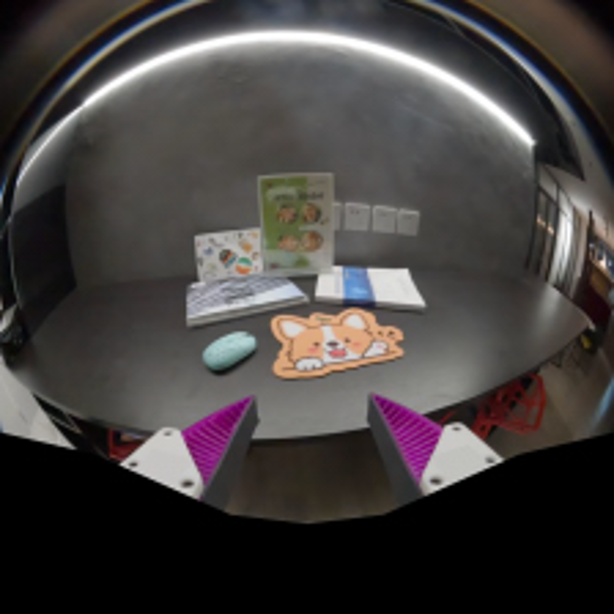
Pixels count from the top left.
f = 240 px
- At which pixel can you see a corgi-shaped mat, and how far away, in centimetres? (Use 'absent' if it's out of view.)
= <338, 344>, 46.3 cm
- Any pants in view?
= No
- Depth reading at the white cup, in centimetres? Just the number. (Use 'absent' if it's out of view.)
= absent
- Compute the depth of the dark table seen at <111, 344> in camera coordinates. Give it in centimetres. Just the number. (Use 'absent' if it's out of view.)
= 41.3
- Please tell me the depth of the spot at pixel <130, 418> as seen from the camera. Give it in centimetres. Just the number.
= 26.5
